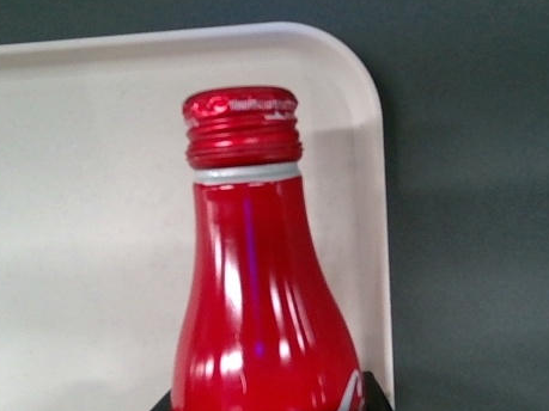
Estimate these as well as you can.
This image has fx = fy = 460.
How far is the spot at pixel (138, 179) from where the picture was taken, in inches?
7.1
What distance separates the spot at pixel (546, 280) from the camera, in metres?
0.164
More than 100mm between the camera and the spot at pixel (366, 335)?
Yep
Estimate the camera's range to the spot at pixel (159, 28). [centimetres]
17.8
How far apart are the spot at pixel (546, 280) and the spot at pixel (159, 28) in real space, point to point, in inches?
6.8
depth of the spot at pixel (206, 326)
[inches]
4.5
